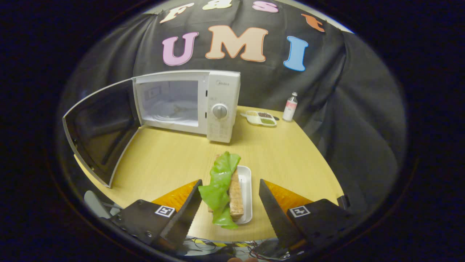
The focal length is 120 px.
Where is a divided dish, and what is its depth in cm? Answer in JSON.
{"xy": [261, 118], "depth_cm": 62.5}
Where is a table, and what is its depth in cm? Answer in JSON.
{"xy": [163, 164], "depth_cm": 29.7}
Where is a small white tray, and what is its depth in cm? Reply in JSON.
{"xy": [247, 189], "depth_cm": 25.2}
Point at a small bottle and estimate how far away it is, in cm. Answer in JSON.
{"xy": [289, 106], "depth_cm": 60.9}
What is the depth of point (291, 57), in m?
0.523
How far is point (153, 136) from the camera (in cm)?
39.8
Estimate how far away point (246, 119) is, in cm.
61.1
